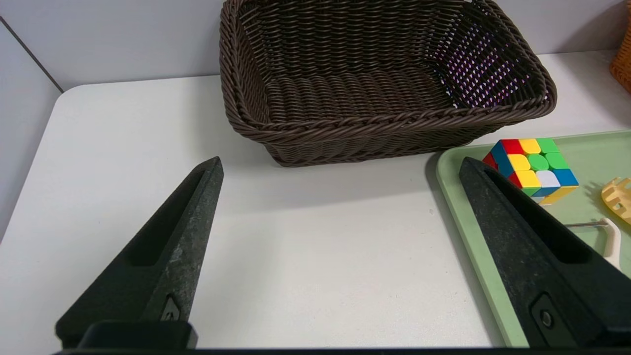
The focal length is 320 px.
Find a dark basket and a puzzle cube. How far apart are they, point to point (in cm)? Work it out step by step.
Dark basket: at (384, 74), depth: about 41.9 cm
Puzzle cube: at (533, 168), depth: about 28.9 cm
Difference across the image: about 16.6 cm
Depth difference = 41.9 - 28.9 = 13.0 cm
Straight-line distance = sqrt(difference across the image^2 + depth difference^2) = sqrt(16.6^2 + 13.0^2) = 21.1 cm
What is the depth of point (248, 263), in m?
0.291
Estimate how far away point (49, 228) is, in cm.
30.4
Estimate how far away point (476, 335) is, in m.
0.265
